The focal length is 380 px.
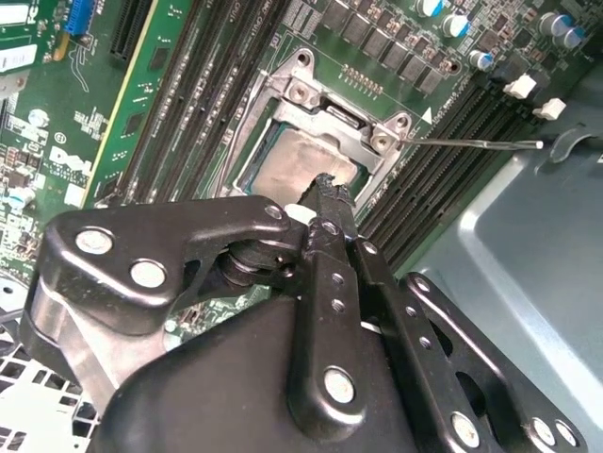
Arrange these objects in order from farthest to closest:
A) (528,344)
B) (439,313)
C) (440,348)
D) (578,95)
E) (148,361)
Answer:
(578,95) → (528,344) → (439,313) → (440,348) → (148,361)

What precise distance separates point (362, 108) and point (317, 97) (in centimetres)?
2.2

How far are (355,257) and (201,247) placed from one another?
53mm

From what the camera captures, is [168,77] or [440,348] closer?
[440,348]

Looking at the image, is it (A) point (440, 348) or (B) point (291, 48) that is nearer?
(A) point (440, 348)

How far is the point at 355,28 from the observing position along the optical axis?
153 millimetres

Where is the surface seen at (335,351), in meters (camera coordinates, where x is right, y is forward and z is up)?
(0.007, 0.069, -0.023)

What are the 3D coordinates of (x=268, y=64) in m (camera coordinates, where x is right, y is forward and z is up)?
(-0.014, 0.164, 0.070)

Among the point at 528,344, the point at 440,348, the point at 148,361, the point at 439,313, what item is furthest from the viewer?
the point at 528,344

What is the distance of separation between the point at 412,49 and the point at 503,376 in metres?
0.135

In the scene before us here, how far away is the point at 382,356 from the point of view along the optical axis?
8.4 centimetres

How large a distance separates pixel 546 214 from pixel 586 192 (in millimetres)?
18

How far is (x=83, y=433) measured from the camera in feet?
0.763

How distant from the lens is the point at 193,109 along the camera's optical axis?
0.559 ft

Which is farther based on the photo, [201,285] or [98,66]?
[98,66]

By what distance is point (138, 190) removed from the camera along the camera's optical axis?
18.8 cm

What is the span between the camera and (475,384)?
96 millimetres

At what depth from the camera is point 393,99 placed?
0.176m

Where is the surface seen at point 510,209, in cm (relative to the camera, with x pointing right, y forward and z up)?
(10.7, 19.0, 0.8)

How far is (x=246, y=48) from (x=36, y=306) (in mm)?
130

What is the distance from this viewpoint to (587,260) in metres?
0.146

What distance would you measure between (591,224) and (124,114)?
0.630 feet

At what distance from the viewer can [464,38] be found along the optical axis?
0.163 meters
